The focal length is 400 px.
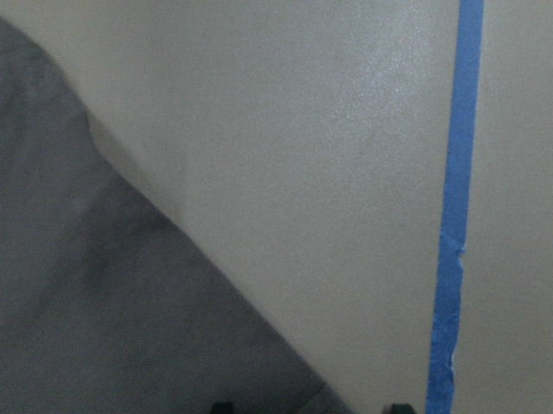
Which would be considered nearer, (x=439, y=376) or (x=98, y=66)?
(x=439, y=376)

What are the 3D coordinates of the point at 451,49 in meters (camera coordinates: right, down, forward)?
(0.073, -0.066, 0.167)

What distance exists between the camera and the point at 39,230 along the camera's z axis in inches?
6.38

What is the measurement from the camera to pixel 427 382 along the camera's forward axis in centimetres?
15.0

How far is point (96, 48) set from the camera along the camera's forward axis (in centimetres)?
17.3

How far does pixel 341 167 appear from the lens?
16.2 cm

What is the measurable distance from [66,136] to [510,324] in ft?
0.632

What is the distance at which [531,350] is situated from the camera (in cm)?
15.0

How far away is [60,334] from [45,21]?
0.134 meters

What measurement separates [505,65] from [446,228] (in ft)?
0.240

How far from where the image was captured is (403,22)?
0.170 metres

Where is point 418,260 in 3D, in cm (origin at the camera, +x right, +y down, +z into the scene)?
(5.5, 2.1, 15.6)

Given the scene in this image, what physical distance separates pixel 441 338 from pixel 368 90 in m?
0.103

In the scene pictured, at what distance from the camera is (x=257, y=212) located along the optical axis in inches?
6.34

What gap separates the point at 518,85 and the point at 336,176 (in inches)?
3.33

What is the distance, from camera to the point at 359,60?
16.8 cm

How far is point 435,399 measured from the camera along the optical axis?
0.489ft

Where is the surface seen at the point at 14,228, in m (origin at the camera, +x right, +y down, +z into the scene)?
(-0.108, 0.009, 0.163)

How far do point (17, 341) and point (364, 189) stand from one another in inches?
5.92

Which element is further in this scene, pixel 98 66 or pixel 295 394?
pixel 98 66
